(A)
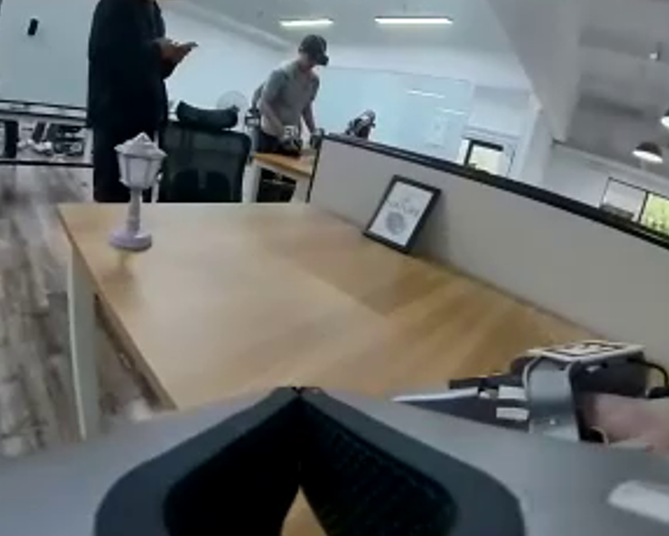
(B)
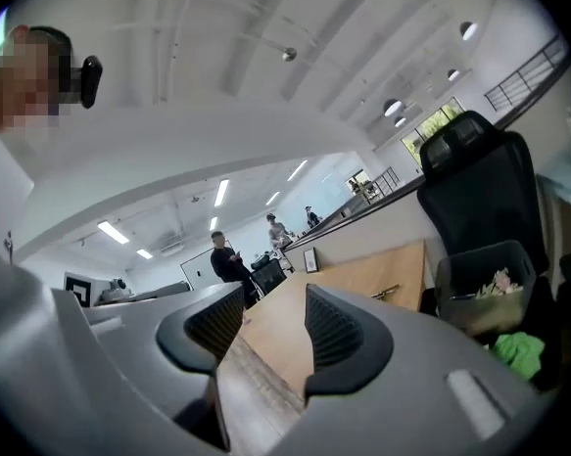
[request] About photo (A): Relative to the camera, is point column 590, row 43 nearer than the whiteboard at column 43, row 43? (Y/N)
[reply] N
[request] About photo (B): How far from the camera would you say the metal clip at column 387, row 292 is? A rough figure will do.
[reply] 51 cm
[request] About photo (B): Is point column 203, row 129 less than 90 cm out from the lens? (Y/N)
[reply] N
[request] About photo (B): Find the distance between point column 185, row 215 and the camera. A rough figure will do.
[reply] 442 cm
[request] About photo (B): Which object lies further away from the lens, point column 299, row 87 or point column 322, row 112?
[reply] point column 322, row 112
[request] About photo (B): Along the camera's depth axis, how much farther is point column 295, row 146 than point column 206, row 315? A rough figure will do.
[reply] 224 cm
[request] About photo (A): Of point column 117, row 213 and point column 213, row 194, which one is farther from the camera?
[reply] point column 213, row 194
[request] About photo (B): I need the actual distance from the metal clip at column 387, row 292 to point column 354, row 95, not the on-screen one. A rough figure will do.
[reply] 547 cm
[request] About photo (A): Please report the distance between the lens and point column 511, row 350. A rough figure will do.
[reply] 58 cm
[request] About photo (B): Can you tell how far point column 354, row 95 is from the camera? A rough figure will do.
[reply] 334 cm
